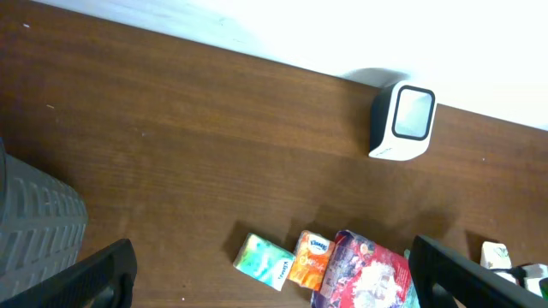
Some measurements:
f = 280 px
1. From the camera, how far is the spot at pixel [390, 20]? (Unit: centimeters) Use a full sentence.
The spot at pixel [390, 20] sits 37.4 centimeters from the camera.
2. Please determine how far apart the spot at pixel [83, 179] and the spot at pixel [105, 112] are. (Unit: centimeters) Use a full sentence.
Measured in 3D, the distance from the spot at pixel [83, 179] to the spot at pixel [105, 112] is 10.0 centimeters.
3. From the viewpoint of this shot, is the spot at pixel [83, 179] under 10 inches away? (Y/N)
N
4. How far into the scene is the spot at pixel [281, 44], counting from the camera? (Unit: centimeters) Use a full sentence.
The spot at pixel [281, 44] is at a depth of 45.2 centimeters.
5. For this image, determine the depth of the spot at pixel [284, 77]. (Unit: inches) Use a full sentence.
The spot at pixel [284, 77] appears at a camera distance of 19.5 inches.
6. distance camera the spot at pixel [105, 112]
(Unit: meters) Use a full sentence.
From the lens, the spot at pixel [105, 112] is about 0.405 meters away.
